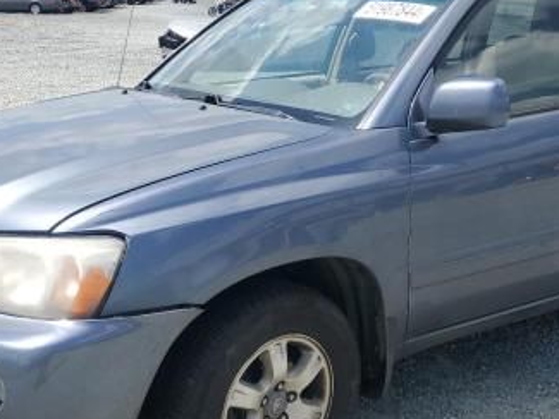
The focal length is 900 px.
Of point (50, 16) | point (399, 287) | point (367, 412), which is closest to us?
point (399, 287)

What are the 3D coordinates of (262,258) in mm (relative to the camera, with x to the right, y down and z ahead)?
(-53, 154, 2830)

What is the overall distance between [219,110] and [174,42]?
10929 millimetres

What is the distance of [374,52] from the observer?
3.57 m

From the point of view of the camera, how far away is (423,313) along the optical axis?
3.39 m

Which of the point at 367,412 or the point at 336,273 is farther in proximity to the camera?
the point at 367,412

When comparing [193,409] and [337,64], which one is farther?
[337,64]

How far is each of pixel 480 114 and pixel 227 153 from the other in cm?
88

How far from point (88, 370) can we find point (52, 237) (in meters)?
0.39

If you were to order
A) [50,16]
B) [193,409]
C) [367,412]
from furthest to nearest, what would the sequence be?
[50,16] > [367,412] > [193,409]

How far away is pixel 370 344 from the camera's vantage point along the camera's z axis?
333 centimetres

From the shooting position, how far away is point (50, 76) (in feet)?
54.2

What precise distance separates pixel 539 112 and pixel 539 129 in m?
0.10

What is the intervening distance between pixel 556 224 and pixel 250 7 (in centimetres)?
184

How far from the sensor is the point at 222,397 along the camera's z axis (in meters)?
2.81

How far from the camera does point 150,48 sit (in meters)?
23.7

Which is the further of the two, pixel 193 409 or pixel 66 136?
pixel 66 136

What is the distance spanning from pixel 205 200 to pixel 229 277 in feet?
0.81

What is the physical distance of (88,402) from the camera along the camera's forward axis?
101 inches

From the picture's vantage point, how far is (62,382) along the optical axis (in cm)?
252

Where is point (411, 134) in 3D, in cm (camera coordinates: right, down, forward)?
(48, -27, 325)

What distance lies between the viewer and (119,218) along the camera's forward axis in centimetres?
263

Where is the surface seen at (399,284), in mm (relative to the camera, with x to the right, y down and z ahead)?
(436, 271, 3246)
